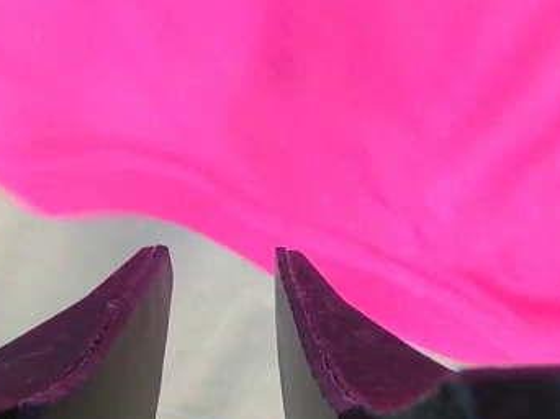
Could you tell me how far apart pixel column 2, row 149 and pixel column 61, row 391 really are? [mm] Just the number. 172
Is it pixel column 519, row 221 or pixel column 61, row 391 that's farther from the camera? pixel column 519, row 221
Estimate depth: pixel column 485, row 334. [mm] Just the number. 245
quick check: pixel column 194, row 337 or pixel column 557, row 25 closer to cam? pixel column 557, row 25
